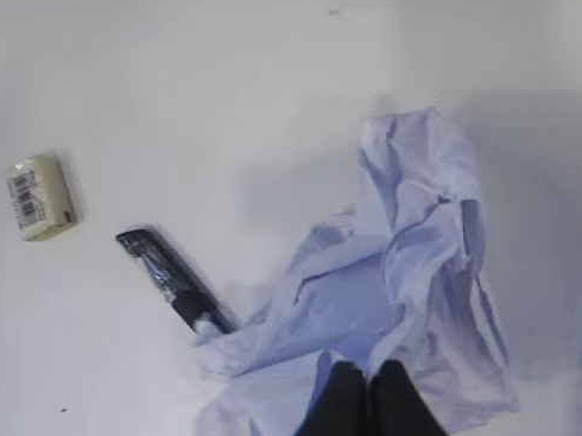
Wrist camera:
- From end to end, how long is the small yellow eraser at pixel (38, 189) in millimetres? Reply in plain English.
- Roughly 35 mm at its longest.
